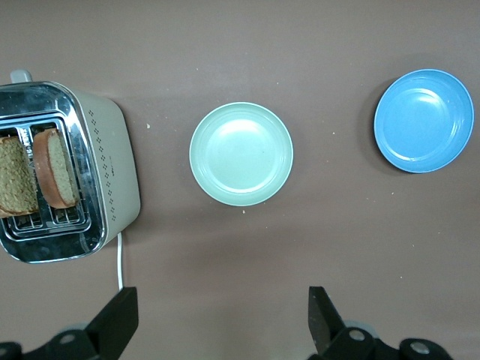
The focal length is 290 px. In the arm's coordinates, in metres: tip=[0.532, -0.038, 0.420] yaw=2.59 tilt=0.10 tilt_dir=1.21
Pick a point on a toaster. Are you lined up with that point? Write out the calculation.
Toaster: pixel (88, 120)
Where the gripper would land: (233, 176)
Offset right in the picture: about -0.198 m
Offset up in the picture: about 0.108 m
Picture right, in the arm's axes = (cos(yaw), sin(yaw)) = (cos(2.59), sin(2.59)) = (-0.852, 0.524)
Picture up, in the arm's axes = (-sin(yaw), cos(yaw)) = (-0.524, -0.852)
Move = offset right * picture right + offset up * picture up = -0.198 * (-0.852, 0.524) + 0.108 * (-0.524, -0.852) = (0.112, -0.196) m
Target = tip + move = (0.532, -0.038) + (0.112, -0.196) = (0.644, -0.234) m
Length of the move = sqrt(0.112^2 + (-0.196)^2) = 0.226 m
Lined up (within 0.02 m)? 0.226 >= 0.02, so no
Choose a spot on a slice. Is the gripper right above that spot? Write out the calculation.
Slice: pixel (54, 170)
Where the gripper would land: (233, 176)
Offset right in the picture: about -0.217 m
Offset up in the picture: about 0.046 m
Picture right, in the arm's axes = (cos(yaw), sin(yaw)) = (cos(2.59), sin(2.59)) = (-0.852, 0.524)
Picture up, in the arm's axes = (-sin(yaw), cos(yaw)) = (-0.524, -0.852)
Move = offset right * picture right + offset up * picture up = -0.217 * (-0.852, 0.524) + 0.046 * (-0.524, -0.852) = (0.161, -0.153) m
Target = tip + move = (0.532, -0.038) + (0.161, -0.153) = (0.693, -0.191) m
Length of the move = sqrt(0.161^2 + (-0.153)^2) = 0.222 m
Lined up (within 0.02 m)? 0.222 >= 0.02, so no
